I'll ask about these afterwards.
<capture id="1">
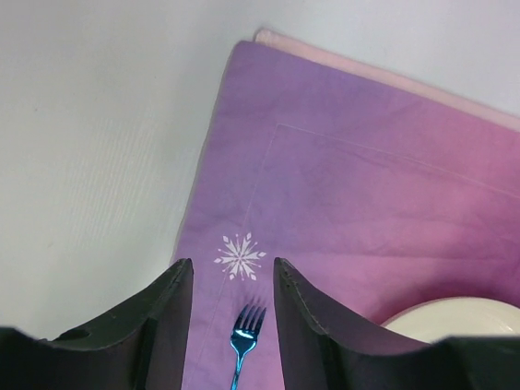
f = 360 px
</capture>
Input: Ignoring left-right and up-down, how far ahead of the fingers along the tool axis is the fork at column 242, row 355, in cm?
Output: Approx. 3.5 cm.
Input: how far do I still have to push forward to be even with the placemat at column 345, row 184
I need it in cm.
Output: 13.1 cm in the pointing direction.
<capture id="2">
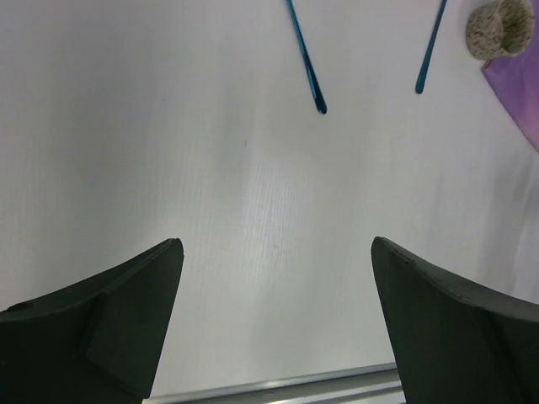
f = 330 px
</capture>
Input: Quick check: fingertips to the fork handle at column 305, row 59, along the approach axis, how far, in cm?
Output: The fork handle at column 305, row 59: 25.0 cm.
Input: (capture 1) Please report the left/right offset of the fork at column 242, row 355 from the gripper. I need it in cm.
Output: For the fork at column 242, row 355: 1.0 cm to the right.
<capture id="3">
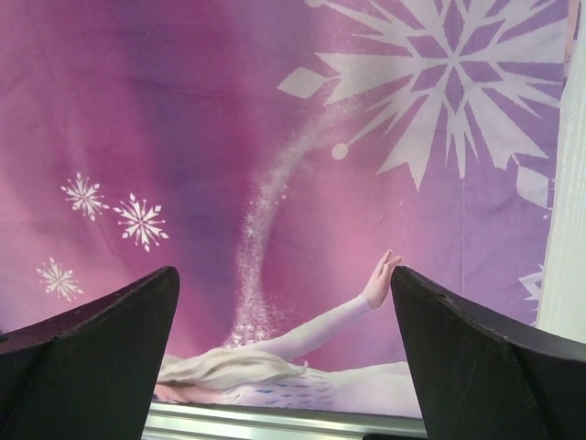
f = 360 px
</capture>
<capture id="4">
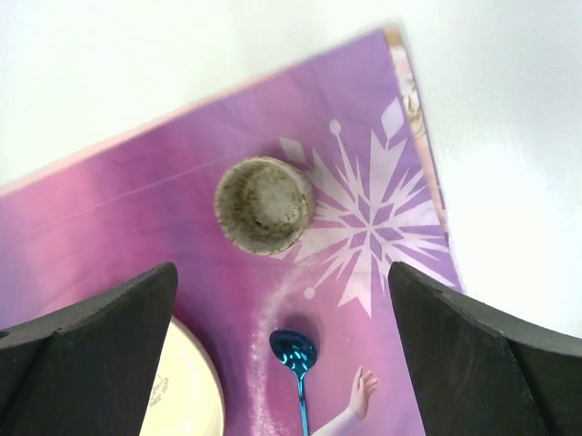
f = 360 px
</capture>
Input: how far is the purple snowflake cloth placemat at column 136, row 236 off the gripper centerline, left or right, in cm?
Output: Approximately 14.4 cm to the left.
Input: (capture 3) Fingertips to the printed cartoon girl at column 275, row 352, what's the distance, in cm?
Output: Around 17.6 cm, I'd say.
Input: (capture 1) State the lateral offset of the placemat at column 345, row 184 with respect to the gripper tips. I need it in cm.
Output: 9.2 cm to the right, more or less.
